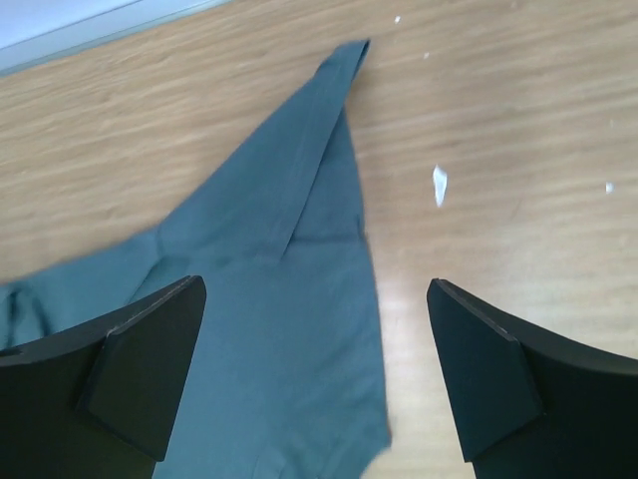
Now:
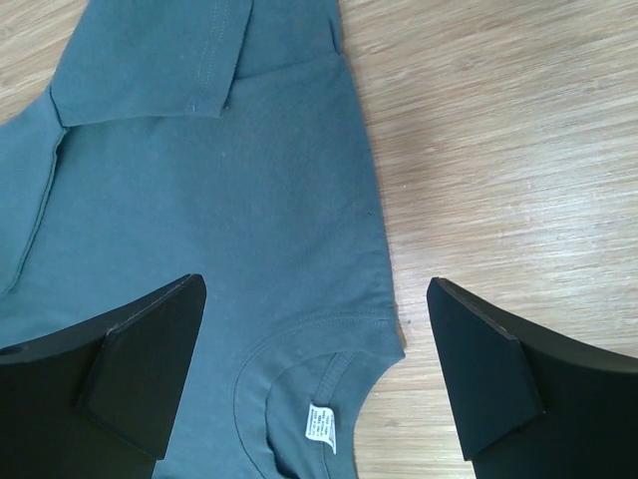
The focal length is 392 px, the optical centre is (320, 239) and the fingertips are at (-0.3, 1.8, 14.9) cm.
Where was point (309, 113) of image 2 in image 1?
[338, 269]
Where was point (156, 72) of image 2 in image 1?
[236, 230]
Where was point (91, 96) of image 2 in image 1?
[187, 238]
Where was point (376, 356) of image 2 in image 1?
[369, 444]
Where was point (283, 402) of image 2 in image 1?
out of view
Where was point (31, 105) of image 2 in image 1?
[138, 236]
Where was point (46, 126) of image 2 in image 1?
[147, 253]
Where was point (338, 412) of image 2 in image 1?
out of view
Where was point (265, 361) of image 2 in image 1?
[284, 444]
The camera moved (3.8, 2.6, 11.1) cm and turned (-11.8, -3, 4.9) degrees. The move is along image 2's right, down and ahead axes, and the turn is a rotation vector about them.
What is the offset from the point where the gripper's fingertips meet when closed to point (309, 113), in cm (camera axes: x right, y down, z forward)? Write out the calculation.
In image 1: (338, 269)
Lens distortion: small
Without the rotation = (338, 269) rotated by (11.8, 3, -4.9) degrees = (358, 185)
Parallax in y = 185 - 113 = 72 px
Pixels from centre = 185 - 239 = -54 px
Depth = (focal length × move down - pixels from centre × move ahead) / parallax = (392 × 2.6 - (-54) × 11.1) / 72 = (1019.2 - (-599.4)) / 72 = 1618.6 / 72 = 22.5 cm
Right of the camera = (x - centre x) × depth / focal length = (309 - 320) × 22.5 / 392 = -0.6 cm
Down from the camera = (y - centre y) × depth / focal length = (113 - 239) × 22.5 / 392 = -7.2 cm
Offset = (right, down, depth) - fingertips = (-0.6, -7.2, 22.5) - (-0.3, 1.8, 14.9) = (-0.3, -9.0, 7.6) cm
If I closed now, would that point be between the fingertips? no
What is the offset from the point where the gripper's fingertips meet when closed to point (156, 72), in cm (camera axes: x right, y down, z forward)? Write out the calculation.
In image 1: (236, 230)
Lens distortion: small
Without the rotation = (236, 230) rotated by (11.8, 3, -4.9) degrees = (252, 155)
Parallax in x = 252 - 156 = 96 px
Pixels from centre = 252 - 320 = -68 px
Depth = (focal length × move right - pixels from centre × move ahead) / parallax = (392 × 3.8 - (-68) × 11.1) / 96 = (1489.6 - (-754.8)) / 96 = 2244.4 / 96 = 23.4 cm
Right of the camera ≈ -9.9 cm
Down from the camera ≈ -10.0 cm
Offset = (right, down, depth) - fingertips = (-9.9, -10.0, 23.4) - (-0.3, 1.8, 14.9) = (-9.6, -11.8, 8.5) cm
If I closed now, would that point be between the fingertips? no
